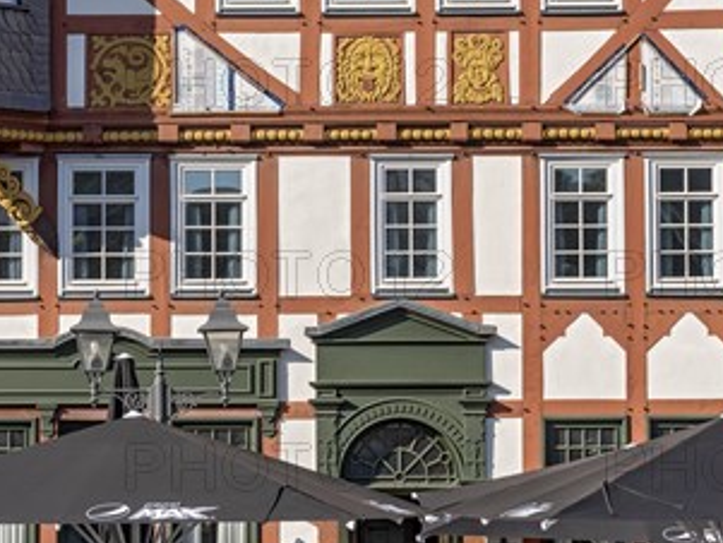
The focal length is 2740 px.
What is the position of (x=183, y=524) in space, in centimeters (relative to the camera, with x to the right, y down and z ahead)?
(-131, 186, 2013)

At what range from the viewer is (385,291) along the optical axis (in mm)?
27879

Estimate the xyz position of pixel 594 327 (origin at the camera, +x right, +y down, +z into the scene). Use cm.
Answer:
(237, 58, 2796)

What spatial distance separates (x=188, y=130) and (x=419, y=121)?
2.34 meters

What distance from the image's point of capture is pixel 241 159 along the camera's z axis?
2797 cm

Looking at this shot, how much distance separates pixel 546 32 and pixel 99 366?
25.2ft

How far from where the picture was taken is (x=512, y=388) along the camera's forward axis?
2782 cm

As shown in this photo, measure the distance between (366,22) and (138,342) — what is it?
13.1 feet

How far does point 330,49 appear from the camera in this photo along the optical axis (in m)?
28.0

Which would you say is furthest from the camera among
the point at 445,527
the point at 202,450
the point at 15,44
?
the point at 15,44

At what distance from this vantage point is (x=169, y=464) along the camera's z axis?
59.8ft

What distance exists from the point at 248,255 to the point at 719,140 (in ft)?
16.2

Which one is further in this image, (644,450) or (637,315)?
(637,315)

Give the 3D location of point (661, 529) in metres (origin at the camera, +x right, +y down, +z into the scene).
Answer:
(2.59, 2.23, 23.61)

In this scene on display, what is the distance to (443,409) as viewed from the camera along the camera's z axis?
27724 millimetres

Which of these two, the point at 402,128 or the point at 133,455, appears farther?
the point at 402,128

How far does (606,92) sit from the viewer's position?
28.1 meters

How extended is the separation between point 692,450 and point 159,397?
450cm

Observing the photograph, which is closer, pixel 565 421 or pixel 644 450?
pixel 644 450

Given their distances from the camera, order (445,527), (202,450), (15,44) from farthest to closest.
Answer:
(15,44)
(445,527)
(202,450)

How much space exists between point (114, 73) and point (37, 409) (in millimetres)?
3495

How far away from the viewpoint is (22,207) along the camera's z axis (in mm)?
27367

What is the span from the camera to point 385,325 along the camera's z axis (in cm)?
2775
